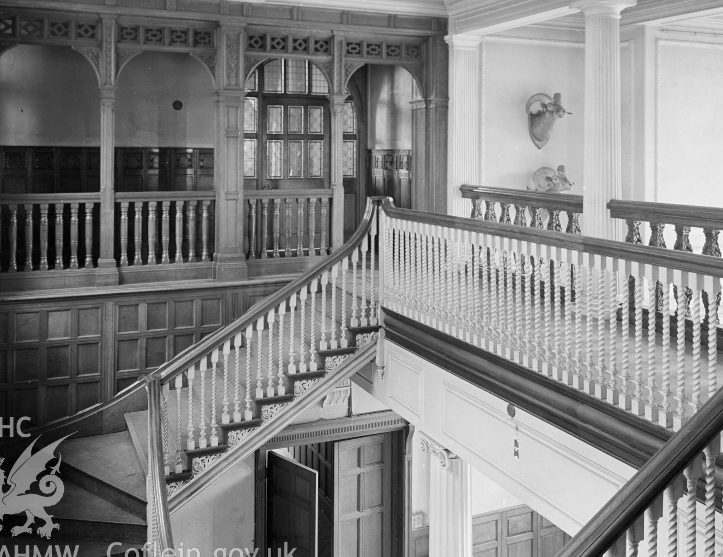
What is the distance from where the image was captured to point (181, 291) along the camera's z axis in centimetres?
806

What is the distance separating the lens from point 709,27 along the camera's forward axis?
9.00m

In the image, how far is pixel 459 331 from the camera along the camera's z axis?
5884mm

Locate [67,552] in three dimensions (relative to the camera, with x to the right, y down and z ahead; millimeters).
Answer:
(-2368, 2206, 6227)

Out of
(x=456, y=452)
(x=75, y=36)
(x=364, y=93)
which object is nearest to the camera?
(x=456, y=452)

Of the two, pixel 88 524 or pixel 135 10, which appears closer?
pixel 88 524

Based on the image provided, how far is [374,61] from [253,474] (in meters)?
4.89

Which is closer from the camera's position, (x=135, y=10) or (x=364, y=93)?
(x=135, y=10)

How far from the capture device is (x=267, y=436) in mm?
6670

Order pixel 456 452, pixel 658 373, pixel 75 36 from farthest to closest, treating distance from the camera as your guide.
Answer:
pixel 75 36 > pixel 456 452 > pixel 658 373

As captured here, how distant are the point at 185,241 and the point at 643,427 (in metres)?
6.87

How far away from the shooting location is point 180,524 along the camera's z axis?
8.31 meters

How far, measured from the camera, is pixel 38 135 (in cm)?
887

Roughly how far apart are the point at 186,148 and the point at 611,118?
536 cm

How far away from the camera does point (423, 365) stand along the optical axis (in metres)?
6.53

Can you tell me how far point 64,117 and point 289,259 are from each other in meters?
3.18

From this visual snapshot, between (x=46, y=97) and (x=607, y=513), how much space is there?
27.1 feet

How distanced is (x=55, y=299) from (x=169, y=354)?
129 cm

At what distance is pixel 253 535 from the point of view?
8.71m

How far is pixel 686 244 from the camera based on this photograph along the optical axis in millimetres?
5814

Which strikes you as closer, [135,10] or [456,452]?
[456,452]

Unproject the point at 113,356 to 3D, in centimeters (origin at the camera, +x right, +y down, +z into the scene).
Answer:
(-251, 80, 783)

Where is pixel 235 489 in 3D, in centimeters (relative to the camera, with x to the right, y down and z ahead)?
(-140, 235, 862)
